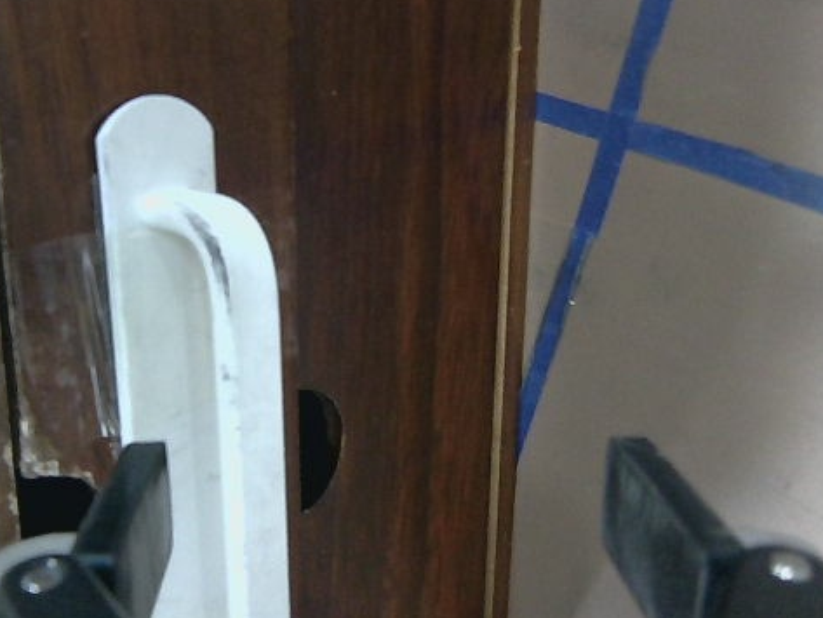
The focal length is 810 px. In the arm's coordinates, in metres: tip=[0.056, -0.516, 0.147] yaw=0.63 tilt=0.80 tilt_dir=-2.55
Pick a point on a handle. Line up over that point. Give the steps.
Handle: at (221, 322)
Spot straight below the gripper: (702, 325)
Gap right in the picture: about -0.028 m
Gap up in the picture: about 0.026 m
Picture right, in the arm's axes = (cos(yaw), sin(yaw)) = (cos(0.63), sin(0.63)) = (0.808, 0.589)
Picture up, in the arm's axes = (-sin(yaw), cos(yaw)) = (-0.589, 0.808)
Move = gap right * picture right + gap up * picture up = -0.028 * (0.808, 0.589) + 0.026 * (-0.589, 0.808) = (-0.038, 0.005) m
Target = tip + move = (0.056, -0.516) + (-0.038, 0.005) = (0.018, -0.511) m
Distance to move = sqrt((-0.038)^2 + 0.005^2) = 0.038 m
Already lined up (within 0.02 m)? 0.038 >= 0.02, so no
